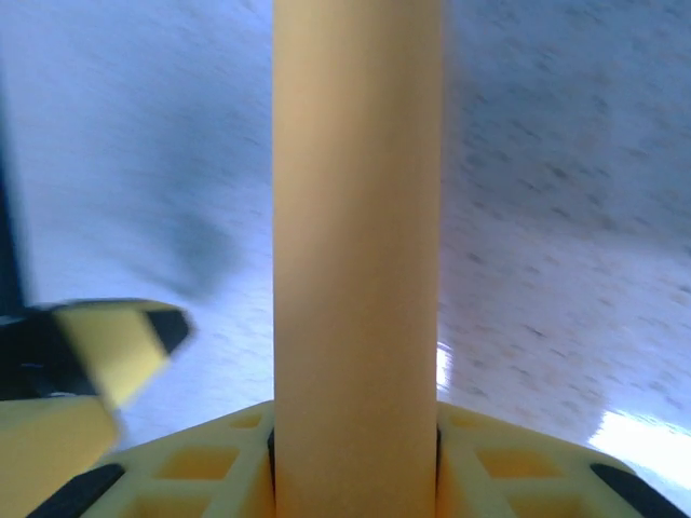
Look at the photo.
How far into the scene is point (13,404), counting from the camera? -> Roughly 12 cm.
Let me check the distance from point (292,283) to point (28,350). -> roughly 21 cm
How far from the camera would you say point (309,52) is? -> I'd say 6 cm.
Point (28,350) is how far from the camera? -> I'd estimate 20 cm.
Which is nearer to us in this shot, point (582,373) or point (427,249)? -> Point (427,249) is closer to the camera.
